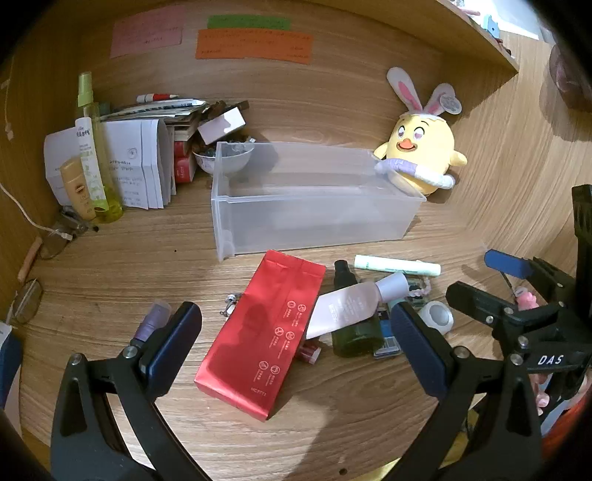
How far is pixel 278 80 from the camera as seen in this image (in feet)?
1.13

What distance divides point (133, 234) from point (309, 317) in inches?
9.78

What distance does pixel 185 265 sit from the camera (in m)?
0.22

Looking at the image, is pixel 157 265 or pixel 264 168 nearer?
pixel 157 265

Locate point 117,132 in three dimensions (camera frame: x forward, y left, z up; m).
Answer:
(0.202, 0.230, 0.138)

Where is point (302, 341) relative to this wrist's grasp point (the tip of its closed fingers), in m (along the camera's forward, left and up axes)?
(0.023, -0.006, -0.040)

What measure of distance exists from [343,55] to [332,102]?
10.7 cm

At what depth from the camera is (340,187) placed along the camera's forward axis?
40.2 cm

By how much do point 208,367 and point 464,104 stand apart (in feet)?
1.95

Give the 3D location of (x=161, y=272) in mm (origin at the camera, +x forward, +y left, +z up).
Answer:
(210, 142, -36)

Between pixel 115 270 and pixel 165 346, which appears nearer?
pixel 165 346

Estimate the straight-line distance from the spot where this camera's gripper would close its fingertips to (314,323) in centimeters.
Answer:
4.1

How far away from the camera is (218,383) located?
0.389 ft

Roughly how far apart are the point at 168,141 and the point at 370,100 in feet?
1.31

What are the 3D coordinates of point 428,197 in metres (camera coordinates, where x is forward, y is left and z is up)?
(0.442, -0.299, 0.093)

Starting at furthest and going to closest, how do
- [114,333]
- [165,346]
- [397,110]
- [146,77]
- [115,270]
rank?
[397,110] > [146,77] > [115,270] > [114,333] > [165,346]

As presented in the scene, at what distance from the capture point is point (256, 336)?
0.475 feet

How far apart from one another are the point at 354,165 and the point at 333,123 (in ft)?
0.40

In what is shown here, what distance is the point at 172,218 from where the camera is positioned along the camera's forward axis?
27.8 cm

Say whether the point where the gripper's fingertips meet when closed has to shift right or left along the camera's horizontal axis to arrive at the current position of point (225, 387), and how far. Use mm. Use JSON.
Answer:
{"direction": "left", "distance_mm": 44}

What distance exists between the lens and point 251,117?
15.02 inches

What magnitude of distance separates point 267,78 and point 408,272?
391 millimetres

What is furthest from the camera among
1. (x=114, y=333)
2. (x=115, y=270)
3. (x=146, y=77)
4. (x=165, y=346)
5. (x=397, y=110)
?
(x=397, y=110)

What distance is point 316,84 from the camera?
0.36 meters

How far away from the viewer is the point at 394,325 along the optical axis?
0.10m

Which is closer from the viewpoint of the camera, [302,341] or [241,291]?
[302,341]

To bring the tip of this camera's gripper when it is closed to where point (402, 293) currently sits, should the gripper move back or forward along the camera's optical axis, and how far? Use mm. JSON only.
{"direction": "forward", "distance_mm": 25}
